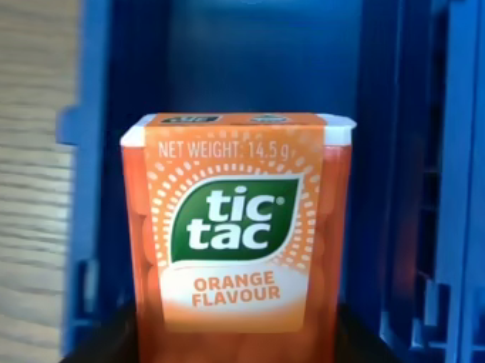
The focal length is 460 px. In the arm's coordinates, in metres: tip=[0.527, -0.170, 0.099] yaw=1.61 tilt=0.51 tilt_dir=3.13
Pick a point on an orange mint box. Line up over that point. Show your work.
Orange mint box: at (238, 256)
Where the gripper would land: (230, 328)
Error right in the picture ≈ 0.001 m
Error up in the picture ≈ 0.018 m
Picture right, in the arm's axes = (cos(yaw), sin(yaw)) = (cos(1.61), sin(1.61)) = (-0.039, 0.999)
Picture up, in the arm's axes = (-sin(yaw), cos(yaw)) = (-0.999, -0.039)
Move = error right × picture right + error up × picture up = 0.001 × (-0.039, 0.999) + 0.018 × (-0.999, -0.039) = (-0.018, 0.000) m
Goal = tip + move = (0.527, -0.170) + (-0.018, 0.000) = (0.509, -0.170) m
Distance to move = √((-0.018)² + 0.000²) = 0.018 m
Already lined up (within 0.02 m)? 0.018 < 0.02, so yes
